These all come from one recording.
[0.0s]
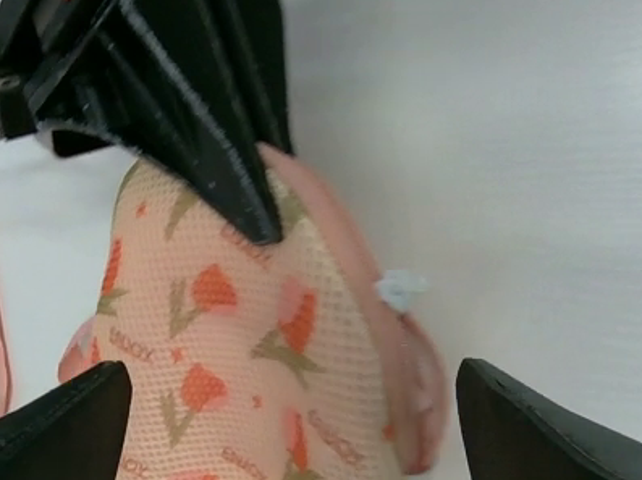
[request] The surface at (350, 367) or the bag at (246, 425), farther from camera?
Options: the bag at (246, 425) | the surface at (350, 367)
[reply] the bag at (246, 425)
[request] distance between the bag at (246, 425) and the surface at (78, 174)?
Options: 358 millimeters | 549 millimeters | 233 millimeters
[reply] 233 millimeters
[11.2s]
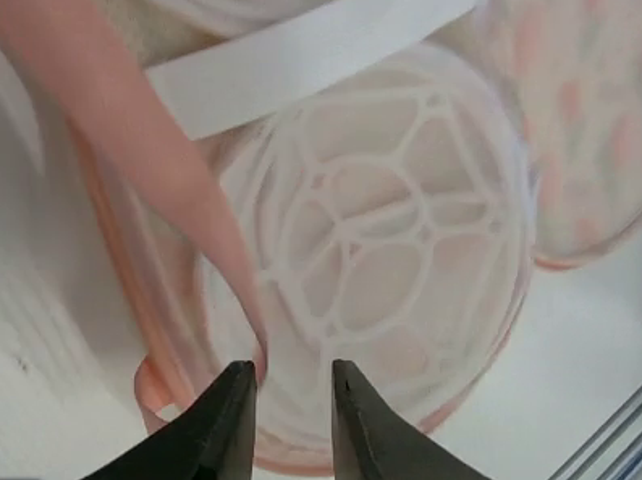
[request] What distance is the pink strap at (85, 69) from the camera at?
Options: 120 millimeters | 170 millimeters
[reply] 170 millimeters
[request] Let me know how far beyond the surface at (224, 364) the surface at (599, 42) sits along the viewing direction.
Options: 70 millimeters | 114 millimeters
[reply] 114 millimeters
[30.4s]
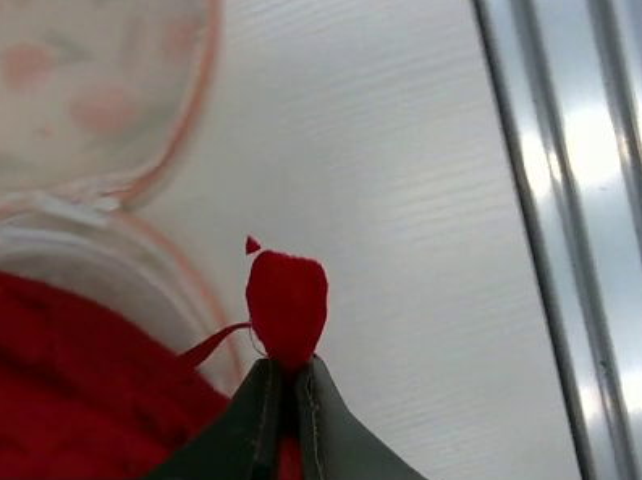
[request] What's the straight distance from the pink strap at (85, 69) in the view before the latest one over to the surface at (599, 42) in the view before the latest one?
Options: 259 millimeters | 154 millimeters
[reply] 259 millimeters
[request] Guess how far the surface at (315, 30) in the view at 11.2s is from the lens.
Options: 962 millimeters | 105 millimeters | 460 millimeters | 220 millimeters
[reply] 220 millimeters
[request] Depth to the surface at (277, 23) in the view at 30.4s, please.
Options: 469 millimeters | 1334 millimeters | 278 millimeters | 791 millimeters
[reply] 278 millimeters
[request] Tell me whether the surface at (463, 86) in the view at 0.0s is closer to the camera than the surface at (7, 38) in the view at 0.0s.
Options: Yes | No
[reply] No
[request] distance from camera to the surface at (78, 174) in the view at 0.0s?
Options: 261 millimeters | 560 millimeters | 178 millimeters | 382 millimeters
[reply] 382 millimeters
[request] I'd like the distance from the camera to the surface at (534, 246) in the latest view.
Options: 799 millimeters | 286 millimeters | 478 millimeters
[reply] 286 millimeters
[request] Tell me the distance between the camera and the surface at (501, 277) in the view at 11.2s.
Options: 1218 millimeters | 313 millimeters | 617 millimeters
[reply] 313 millimeters
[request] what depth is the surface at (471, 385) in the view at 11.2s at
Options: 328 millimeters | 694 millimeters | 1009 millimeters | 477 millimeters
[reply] 328 millimeters
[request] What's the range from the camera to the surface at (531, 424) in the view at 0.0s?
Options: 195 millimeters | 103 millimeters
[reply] 103 millimeters
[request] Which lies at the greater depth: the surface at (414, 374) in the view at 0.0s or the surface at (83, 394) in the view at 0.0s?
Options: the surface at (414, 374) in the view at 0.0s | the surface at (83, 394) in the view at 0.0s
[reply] the surface at (414, 374) in the view at 0.0s
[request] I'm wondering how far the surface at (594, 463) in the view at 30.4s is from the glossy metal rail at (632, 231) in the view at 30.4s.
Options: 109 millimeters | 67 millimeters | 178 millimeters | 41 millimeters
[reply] 109 millimeters
